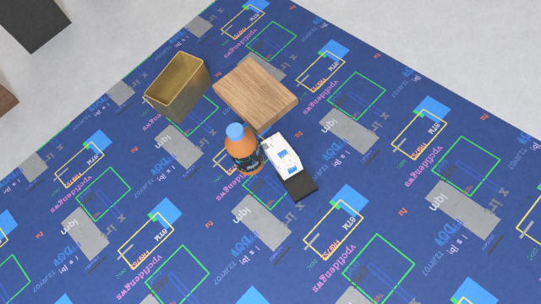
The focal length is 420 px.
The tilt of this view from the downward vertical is 29°.
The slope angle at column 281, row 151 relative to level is 14°.
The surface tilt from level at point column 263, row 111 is 0°.
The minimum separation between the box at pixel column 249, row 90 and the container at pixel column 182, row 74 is 2.0 centimeters.
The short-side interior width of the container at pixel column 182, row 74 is 6.5 centimeters.
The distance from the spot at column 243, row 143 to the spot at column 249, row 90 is 18.8 centimeters.
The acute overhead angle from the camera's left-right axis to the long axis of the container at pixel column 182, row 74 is 57°.
